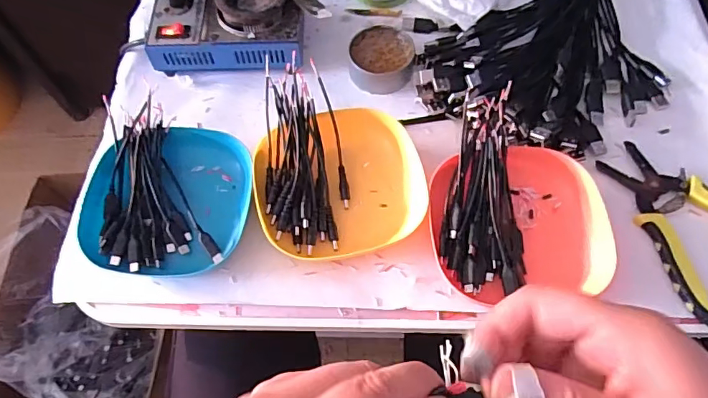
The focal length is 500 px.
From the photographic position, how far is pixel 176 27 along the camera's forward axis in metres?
0.489

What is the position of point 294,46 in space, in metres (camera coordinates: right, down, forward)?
(-0.057, -0.142, 0.481)

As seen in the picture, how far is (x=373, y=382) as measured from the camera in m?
0.188

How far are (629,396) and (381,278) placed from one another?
0.760 ft

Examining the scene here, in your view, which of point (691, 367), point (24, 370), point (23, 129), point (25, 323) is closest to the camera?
point (691, 367)

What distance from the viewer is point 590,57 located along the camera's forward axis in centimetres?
50.6

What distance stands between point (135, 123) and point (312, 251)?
0.197 metres

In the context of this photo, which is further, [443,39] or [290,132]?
[443,39]

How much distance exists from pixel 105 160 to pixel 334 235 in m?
0.210

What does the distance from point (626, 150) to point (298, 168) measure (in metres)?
0.294

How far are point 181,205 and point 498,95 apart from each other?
289mm

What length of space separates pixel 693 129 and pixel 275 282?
401 millimetres

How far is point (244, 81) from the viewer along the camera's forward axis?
1.677 ft

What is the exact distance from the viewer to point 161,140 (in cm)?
44.7

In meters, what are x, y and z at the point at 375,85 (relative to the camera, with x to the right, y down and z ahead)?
(0.020, -0.111, 0.504)

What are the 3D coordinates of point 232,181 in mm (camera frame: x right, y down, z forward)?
(-113, -16, 458)

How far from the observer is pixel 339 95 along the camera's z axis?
50.2 centimetres

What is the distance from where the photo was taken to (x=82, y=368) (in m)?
0.694

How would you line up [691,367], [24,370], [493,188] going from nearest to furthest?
[691,367] → [493,188] → [24,370]

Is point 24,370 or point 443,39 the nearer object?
point 443,39

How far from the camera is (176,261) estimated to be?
0.418 m

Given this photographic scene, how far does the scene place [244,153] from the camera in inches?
17.55

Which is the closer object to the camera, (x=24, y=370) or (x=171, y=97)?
(x=171, y=97)
